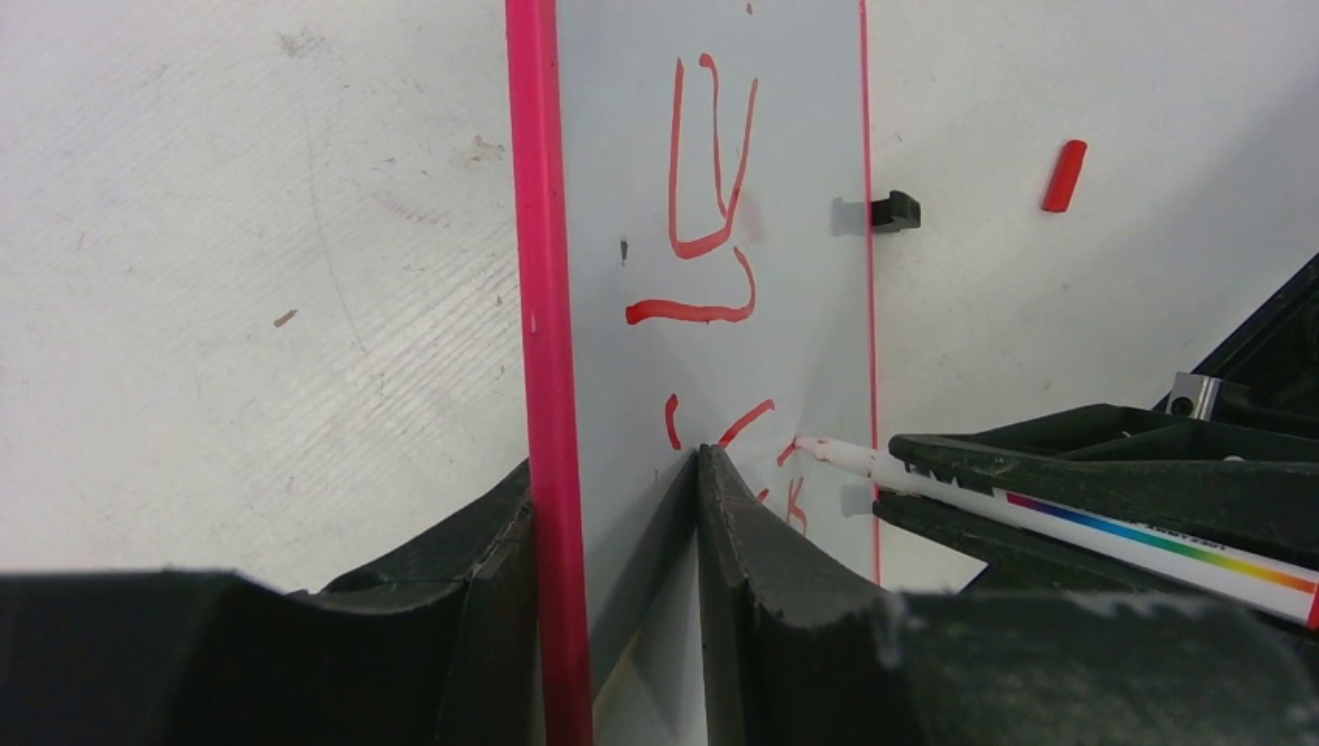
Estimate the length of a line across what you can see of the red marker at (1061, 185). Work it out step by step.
True size ≈ 4.1 cm
Edge pixels: (1053, 211), (1077, 141)
Apparent size = √((1077 − 1053)² + (211 − 141)²) = 74 px
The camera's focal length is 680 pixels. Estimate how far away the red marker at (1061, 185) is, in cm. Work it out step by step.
Depth = focal length × true size ÷ apparent size = 680 × 4.1 ÷ 74 = 37.7 cm
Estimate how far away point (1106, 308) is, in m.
0.386
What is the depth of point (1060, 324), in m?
0.382
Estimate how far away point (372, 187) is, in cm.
32.3
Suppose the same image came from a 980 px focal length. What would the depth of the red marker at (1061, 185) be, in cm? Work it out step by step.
Depth = focal length × true size ÷ apparent size = 980 × 4.1 ÷ 74 = 54.3 cm
